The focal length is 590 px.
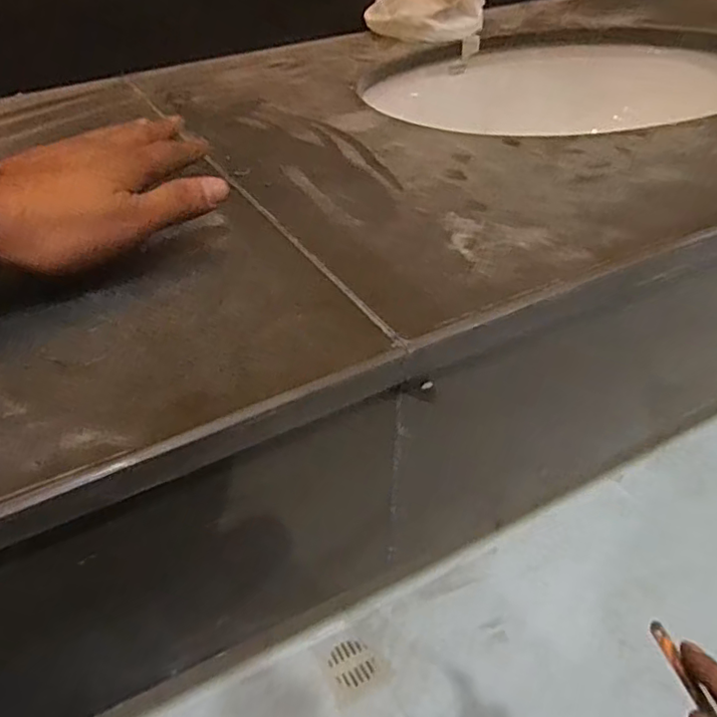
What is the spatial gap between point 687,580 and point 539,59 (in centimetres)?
87.5

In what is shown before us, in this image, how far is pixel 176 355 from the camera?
27.2 centimetres

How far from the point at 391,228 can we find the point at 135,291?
0.509 feet

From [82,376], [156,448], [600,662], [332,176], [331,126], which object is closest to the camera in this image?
[156,448]

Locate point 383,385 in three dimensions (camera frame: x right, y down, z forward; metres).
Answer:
(0.011, 0.012, 0.279)

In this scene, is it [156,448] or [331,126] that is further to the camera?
[331,126]

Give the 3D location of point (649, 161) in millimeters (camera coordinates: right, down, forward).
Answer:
(198, -136, 426)

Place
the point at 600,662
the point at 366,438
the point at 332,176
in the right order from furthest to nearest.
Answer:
the point at 600,662, the point at 332,176, the point at 366,438

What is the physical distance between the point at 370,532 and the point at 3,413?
0.706ft

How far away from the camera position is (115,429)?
0.777 ft

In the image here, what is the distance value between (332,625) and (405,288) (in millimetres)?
851

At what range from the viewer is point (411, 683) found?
930 mm

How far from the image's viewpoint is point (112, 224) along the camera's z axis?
0.947ft

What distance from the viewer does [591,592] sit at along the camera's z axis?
1.043 meters

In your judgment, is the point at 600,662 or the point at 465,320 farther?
the point at 600,662

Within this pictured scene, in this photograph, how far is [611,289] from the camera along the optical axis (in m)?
0.330

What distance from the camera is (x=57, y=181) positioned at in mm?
281

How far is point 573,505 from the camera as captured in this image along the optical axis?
120.2cm

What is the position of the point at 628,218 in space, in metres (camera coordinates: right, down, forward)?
(0.158, -0.083, 0.366)

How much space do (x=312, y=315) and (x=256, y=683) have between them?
2.713 ft

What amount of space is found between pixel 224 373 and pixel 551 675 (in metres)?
0.915

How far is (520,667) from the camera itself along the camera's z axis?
95.9cm
